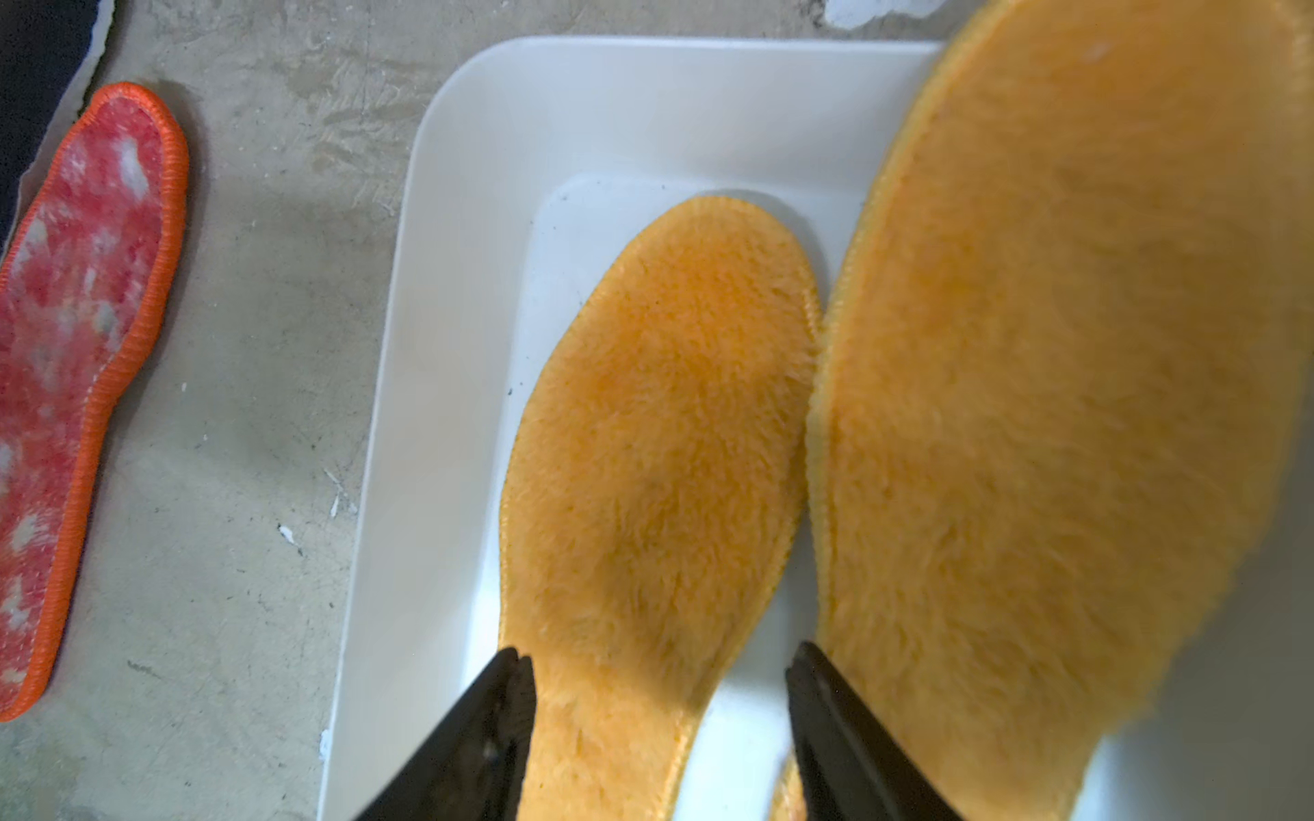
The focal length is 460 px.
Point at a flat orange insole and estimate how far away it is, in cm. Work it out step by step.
Location: (662, 427)
Edges: (501, 496), (797, 526)
Size in the image = √((797 − 501)² + (526 − 496)²) = 298 px
Real size ≈ 7.8 cm
Distance = focal length × real size ÷ size in the image = 460 × 7.8 ÷ 298 = 12.0 cm
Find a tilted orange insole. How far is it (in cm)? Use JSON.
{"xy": [1065, 354], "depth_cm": 8.7}
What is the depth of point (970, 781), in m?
0.091
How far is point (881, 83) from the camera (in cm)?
9.4
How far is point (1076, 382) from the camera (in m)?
0.087
